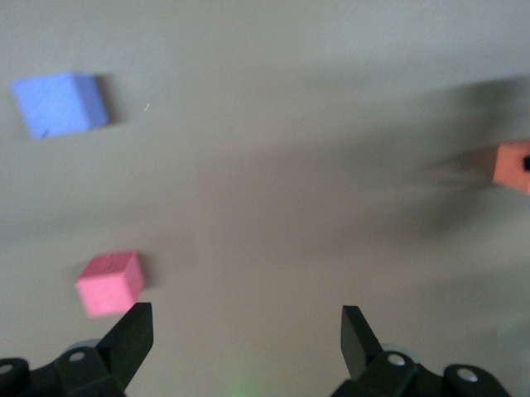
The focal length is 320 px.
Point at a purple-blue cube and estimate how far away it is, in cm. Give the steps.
Pixel: (60, 102)
Edge pixels: (54, 73), (64, 134)
Apparent span = sqrt((64 - 54)^2 + (134 - 73)^2) = 62 px
Physical span: about 6.1 cm
Distance = focal length * physical span / apparent span = 320 * 6.1 / 62 = 31.5 cm
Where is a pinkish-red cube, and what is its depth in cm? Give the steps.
Pixel: (110, 284)
Edge pixels: (76, 289), (144, 279)
Apparent span = sqrt((144 - 76)^2 + (289 - 279)^2) = 69 px
Physical span: about 9.2 cm
Distance = focal length * physical span / apparent span = 320 * 9.2 / 69 = 42.7 cm
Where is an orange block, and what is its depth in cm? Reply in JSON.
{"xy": [513, 165], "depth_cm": 45.9}
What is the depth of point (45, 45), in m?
0.364
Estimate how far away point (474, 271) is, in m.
0.562
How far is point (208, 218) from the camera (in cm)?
46.5
